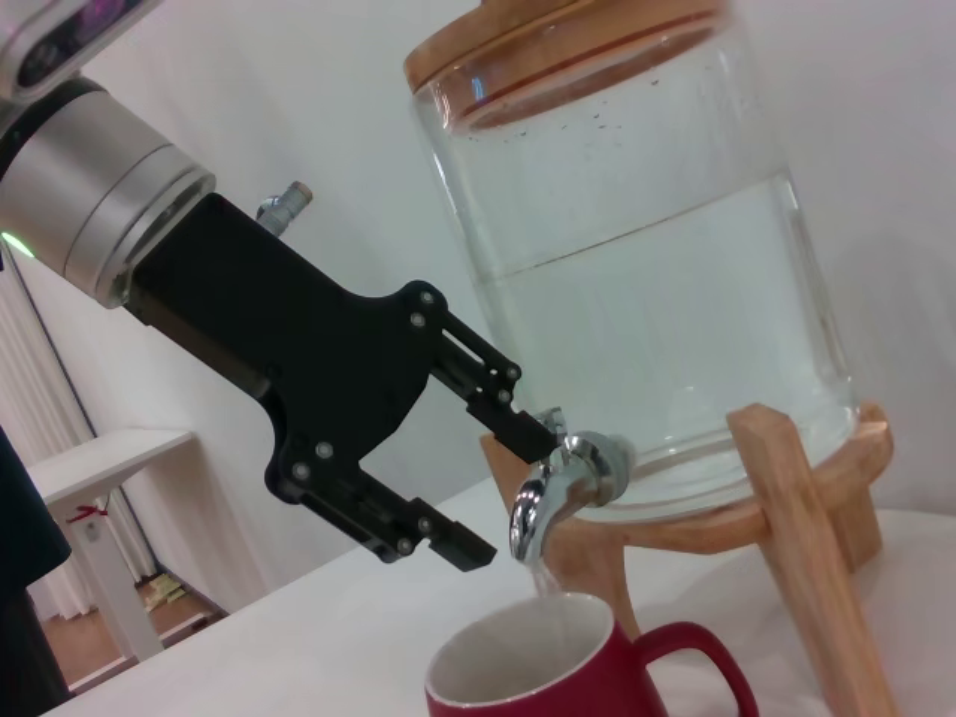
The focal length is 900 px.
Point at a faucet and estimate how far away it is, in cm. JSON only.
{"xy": [589, 477], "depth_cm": 39.6}
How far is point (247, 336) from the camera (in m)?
0.295
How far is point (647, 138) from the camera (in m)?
0.367
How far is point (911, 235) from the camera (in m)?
0.497
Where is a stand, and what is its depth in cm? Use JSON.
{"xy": [811, 519], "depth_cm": 35.4}
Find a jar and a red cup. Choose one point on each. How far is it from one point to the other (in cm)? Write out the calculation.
Jar: pixel (613, 163), depth ≈ 36.9 cm
Red cup: pixel (553, 656), depth ≈ 41.1 cm
Difference across the image ≈ 21.5 cm
Depth difference = 41.1 - 36.9 = 4.2 cm
Straight-line distance = √(difference across the image² + depth difference²) = √(21.5² + 4.2²) = 21.9 cm
